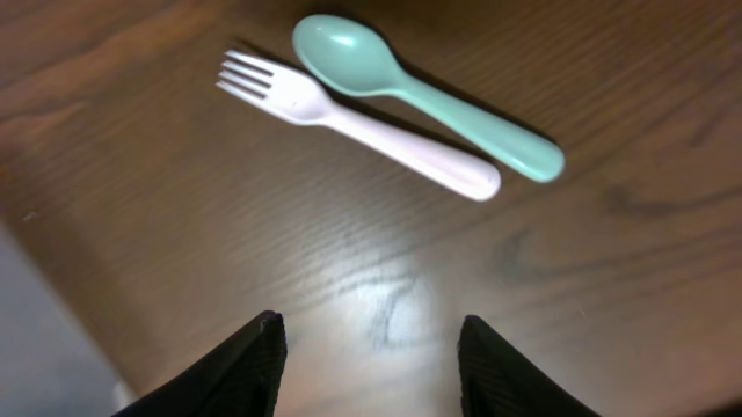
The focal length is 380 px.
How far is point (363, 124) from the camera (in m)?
0.20
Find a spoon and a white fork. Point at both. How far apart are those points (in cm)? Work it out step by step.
Spoon: at (343, 51), depth: about 19.1 cm
White fork: at (271, 86), depth: about 20.0 cm
Difference in the image plane: about 4.2 cm
Depth difference = 20.0 - 19.1 = 0.9 cm
Total distance = sqrt(difference in the image plane^2 + depth difference^2) = sqrt(4.2^2 + 0.9^2) = 4.3 cm
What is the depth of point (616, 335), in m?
0.25
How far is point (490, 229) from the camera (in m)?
0.23
